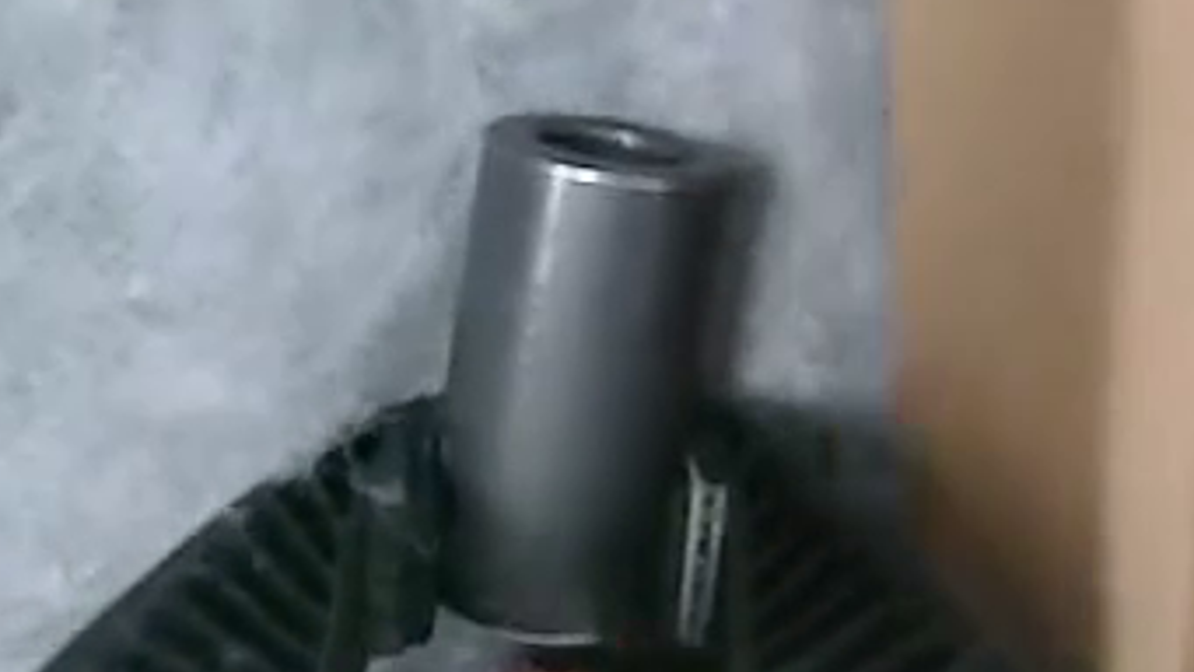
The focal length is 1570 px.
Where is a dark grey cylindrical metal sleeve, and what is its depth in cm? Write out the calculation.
Location: (597, 278)
Edges: (538, 637), (624, 122)
Apparent span = sqrt((624 - 538)^2 + (637 - 122)^2) = 522 px
Real span ≈ 3.9 cm
Distance = focal length * real span / apparent span = 1570 * 3.9 / 522 = 11.7 cm
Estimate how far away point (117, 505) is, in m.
0.121
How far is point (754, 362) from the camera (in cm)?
13.2
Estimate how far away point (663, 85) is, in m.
0.124
